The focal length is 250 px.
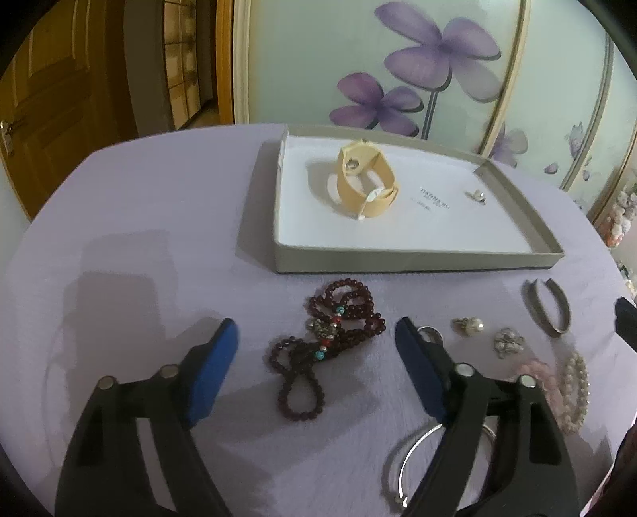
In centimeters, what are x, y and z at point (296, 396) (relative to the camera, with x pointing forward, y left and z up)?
(10.5, 1.0, -6.6)

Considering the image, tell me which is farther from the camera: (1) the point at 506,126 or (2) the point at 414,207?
(1) the point at 506,126

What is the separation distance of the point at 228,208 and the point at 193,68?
325.7 cm

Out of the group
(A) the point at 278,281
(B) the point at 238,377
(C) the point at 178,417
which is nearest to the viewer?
(C) the point at 178,417

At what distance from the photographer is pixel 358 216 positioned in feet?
0.607

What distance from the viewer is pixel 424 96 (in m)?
0.548

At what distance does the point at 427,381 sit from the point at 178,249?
170mm

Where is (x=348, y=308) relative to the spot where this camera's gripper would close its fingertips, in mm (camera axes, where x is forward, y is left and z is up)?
(5, -18, 7)

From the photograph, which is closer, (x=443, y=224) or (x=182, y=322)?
(x=182, y=322)

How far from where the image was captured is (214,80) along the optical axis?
255.5cm

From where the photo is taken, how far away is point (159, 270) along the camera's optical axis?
142 millimetres

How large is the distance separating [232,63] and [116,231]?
1.804 feet

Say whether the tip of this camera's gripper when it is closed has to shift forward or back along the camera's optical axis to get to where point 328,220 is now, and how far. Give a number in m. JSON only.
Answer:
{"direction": "forward", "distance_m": 0.054}

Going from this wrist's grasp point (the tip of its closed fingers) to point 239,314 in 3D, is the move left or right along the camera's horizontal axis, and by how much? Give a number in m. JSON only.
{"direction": "left", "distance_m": 0.044}

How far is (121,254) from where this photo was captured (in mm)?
145

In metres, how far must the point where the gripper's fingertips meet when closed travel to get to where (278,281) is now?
0.036

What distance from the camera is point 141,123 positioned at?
1312 mm

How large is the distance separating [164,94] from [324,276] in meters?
2.531

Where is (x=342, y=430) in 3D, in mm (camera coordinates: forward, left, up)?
(95, -12, -81)

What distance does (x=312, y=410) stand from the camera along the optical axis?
10.1cm

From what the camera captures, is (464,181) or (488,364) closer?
(488,364)

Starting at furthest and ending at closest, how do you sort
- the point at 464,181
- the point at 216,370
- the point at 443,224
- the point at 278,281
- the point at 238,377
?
the point at 464,181 > the point at 443,224 > the point at 278,281 > the point at 238,377 > the point at 216,370

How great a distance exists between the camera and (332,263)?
14.3 centimetres

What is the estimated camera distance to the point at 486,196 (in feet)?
0.825

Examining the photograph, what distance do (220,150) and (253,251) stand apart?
170mm

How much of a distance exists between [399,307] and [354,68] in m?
0.638

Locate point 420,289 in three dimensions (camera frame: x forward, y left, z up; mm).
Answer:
(153, -69, -20)
